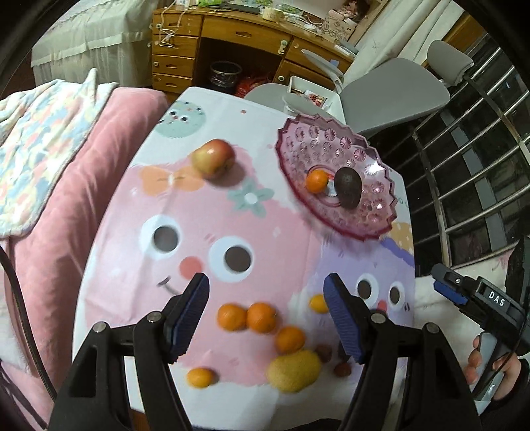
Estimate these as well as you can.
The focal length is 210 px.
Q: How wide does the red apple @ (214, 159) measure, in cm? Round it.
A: 7 cm
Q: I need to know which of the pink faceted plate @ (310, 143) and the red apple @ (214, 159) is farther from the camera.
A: The pink faceted plate
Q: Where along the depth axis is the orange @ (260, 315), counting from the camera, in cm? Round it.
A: 24 cm
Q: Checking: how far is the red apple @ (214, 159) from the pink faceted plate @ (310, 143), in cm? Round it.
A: 22 cm
